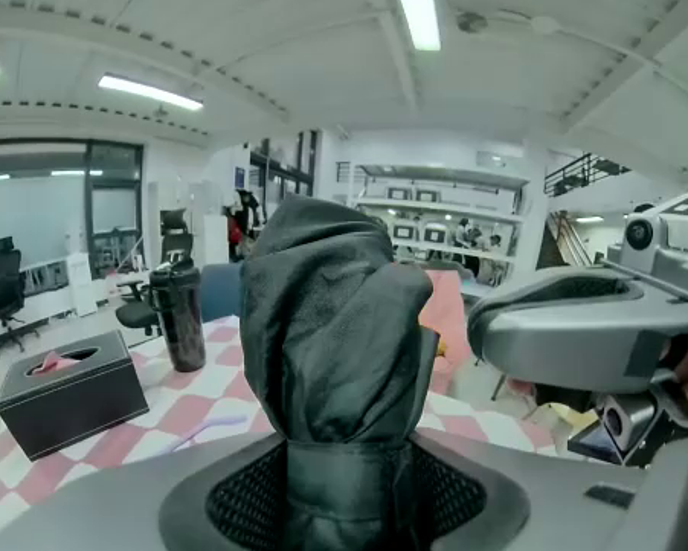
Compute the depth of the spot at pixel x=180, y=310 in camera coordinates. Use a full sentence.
The camera sees the spot at pixel x=180, y=310 at a depth of 13.7 inches.
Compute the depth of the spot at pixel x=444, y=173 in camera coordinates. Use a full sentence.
The camera sees the spot at pixel x=444, y=173 at a depth of 96.6 inches.
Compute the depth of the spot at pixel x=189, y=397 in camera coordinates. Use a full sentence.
The camera sees the spot at pixel x=189, y=397 at a depth of 11.8 inches.
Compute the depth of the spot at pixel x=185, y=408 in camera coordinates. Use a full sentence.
The camera sees the spot at pixel x=185, y=408 at a depth of 10.8 inches.
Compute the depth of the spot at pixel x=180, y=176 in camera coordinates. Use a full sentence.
The camera sees the spot at pixel x=180, y=176 at a depth of 145.4 inches.
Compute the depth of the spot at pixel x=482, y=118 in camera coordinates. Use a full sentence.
The camera sees the spot at pixel x=482, y=118 at a depth of 106.6 inches.
